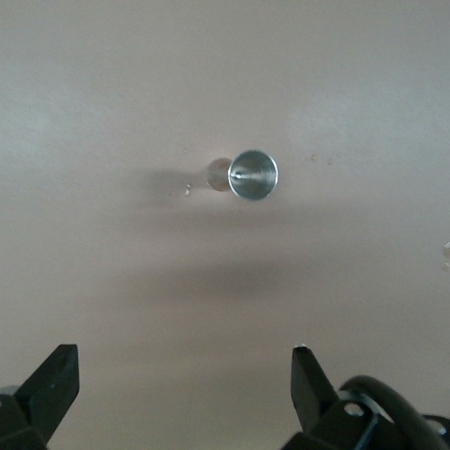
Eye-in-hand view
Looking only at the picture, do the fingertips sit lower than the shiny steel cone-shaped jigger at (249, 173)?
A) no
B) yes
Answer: B
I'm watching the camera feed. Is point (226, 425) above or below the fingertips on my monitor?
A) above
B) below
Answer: B
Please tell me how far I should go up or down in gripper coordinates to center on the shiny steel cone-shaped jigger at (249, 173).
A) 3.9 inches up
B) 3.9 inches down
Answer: A
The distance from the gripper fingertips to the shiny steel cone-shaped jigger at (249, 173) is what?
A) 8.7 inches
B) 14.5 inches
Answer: A
